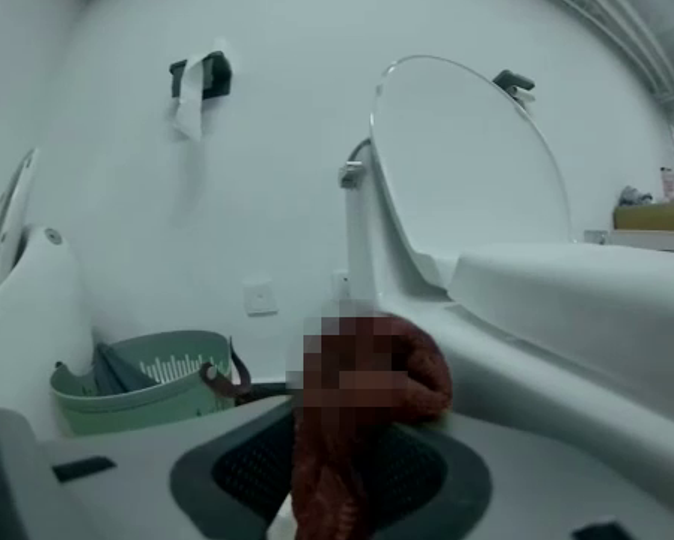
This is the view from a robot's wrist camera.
From where the picture was taken, pixel [226, 301] is about six hundred eight millimetres away.
The camera is separated from pixel [398, 323] by ninety-six millimetres.
Pixel [345, 464] appears at a camera distance of seventy-seven millimetres.
Pixel [496, 332] is farther from the camera than pixel [540, 265] by twenty-six millimetres.
The distance from the camera to pixel [407, 406] is seventy-four millimetres.
